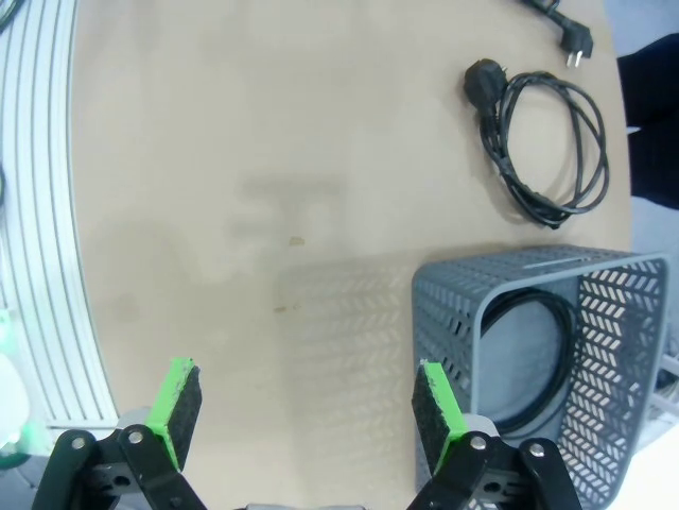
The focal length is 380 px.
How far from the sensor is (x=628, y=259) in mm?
238

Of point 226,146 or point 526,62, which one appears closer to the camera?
point 226,146

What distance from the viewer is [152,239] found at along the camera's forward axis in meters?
0.289

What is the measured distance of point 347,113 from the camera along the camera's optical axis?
0.990ft

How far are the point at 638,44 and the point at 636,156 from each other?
1.413 meters

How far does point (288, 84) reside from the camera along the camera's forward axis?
11.38 inches

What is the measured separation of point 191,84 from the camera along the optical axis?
274 mm

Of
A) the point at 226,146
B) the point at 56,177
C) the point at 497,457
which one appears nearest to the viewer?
the point at 497,457

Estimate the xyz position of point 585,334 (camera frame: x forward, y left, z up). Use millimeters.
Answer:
(366, -273, -78)

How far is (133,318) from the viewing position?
0.296 meters

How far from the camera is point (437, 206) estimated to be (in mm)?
330

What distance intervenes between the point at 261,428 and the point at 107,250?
21.1 cm

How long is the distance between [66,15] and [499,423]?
661 millimetres

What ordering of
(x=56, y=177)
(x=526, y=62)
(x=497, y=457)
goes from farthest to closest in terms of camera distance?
(x=56, y=177) > (x=526, y=62) > (x=497, y=457)

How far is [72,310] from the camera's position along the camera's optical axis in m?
0.414

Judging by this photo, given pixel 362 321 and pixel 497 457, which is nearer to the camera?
pixel 497 457

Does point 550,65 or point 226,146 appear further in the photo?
point 550,65

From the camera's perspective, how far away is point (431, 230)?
13.07 inches

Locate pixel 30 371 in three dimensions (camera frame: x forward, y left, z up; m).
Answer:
(0.404, 0.439, -0.152)

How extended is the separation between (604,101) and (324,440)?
485 millimetres

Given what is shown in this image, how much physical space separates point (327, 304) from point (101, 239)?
20.2 centimetres

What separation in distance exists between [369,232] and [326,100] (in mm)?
116

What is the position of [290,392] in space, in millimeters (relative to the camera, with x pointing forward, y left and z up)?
(332, 45, -116)
